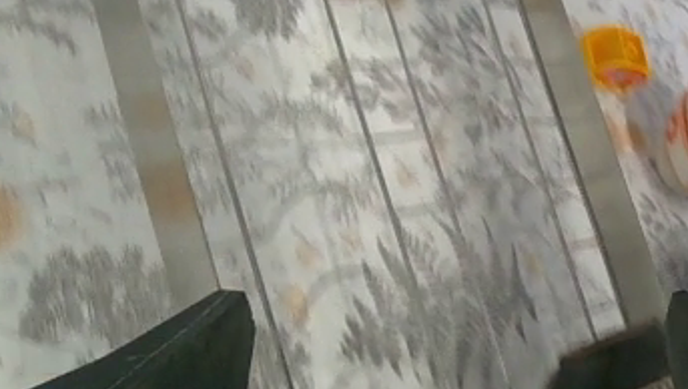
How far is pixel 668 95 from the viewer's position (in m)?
0.727

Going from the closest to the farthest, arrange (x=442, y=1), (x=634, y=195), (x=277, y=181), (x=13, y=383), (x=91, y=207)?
(x=13, y=383) → (x=91, y=207) → (x=277, y=181) → (x=442, y=1) → (x=634, y=195)

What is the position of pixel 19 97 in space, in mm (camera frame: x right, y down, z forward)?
(-126, -38, 362)

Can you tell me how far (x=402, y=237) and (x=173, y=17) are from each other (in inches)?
6.34

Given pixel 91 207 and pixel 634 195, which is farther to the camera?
pixel 634 195

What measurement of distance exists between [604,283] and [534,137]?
11.1 centimetres

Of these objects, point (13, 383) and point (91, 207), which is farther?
point (91, 207)

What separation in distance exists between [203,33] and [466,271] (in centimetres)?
19.4

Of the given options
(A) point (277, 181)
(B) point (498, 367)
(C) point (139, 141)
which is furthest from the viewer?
(B) point (498, 367)

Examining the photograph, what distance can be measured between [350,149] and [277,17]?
79mm

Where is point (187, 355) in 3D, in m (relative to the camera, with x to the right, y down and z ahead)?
(-0.020, 0.021, 0.118)

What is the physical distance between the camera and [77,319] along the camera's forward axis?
0.347 metres

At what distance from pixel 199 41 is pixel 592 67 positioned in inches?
12.92

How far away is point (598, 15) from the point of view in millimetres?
689

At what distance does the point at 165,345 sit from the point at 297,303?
299mm

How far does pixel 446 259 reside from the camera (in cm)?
48.4

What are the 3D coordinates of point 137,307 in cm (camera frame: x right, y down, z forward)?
(-8.1, 4.5, 36.3)

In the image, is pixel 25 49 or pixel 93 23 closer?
pixel 25 49

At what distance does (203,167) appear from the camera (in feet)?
1.328

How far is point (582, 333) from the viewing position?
21.28 inches

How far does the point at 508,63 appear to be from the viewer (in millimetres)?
586

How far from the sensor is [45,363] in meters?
0.335

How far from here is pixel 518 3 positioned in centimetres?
61.5
